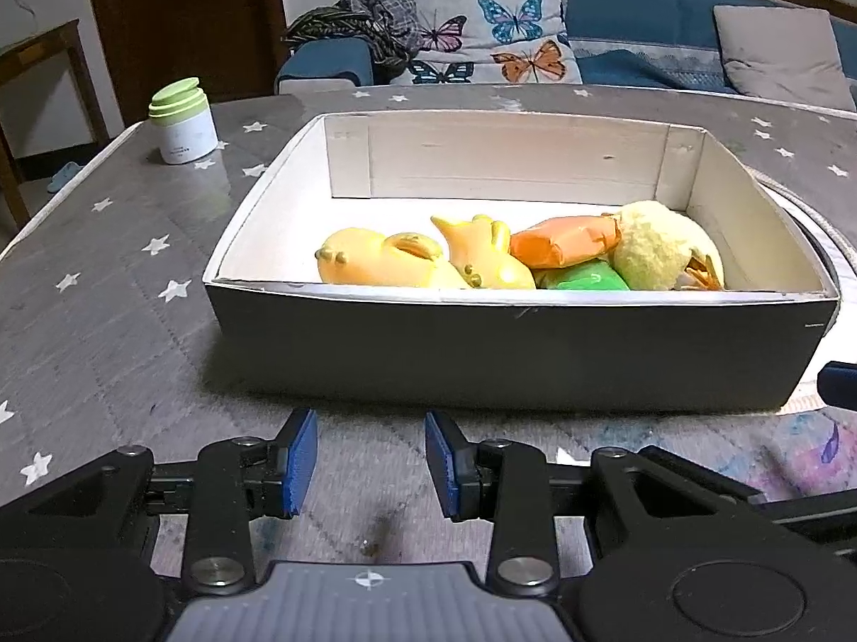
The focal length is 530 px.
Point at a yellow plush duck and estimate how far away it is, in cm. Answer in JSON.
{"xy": [354, 256], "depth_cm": 25.2}
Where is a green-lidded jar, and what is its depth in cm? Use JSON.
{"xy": [181, 109], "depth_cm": 47.2}
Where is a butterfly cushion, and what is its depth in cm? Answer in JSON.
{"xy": [492, 26], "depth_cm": 144.7}
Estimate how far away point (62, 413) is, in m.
0.26
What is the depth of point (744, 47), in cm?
143.6
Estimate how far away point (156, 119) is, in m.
0.48
